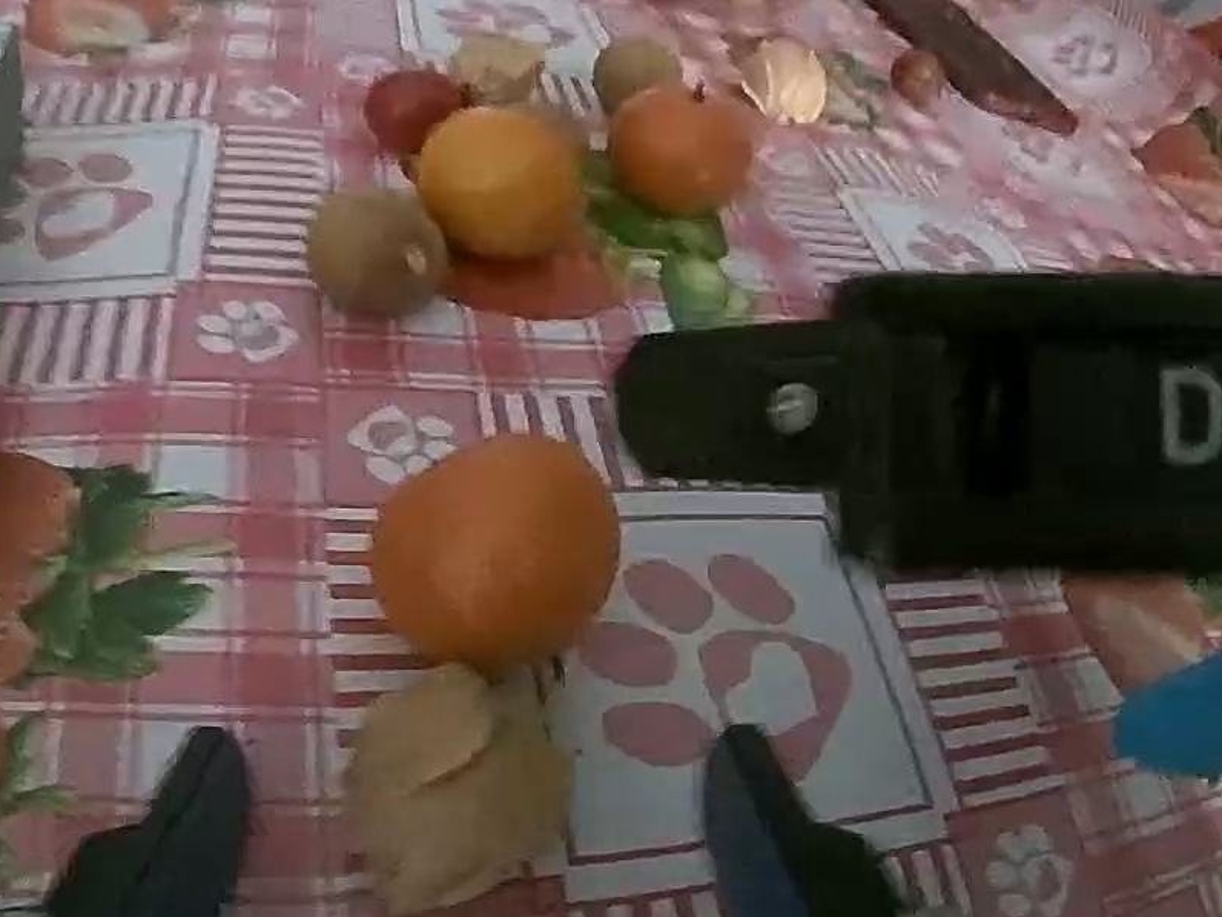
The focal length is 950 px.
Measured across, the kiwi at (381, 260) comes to 1 inch.
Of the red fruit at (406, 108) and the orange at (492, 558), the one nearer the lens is the orange.
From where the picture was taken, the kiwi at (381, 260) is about 7 inches away.
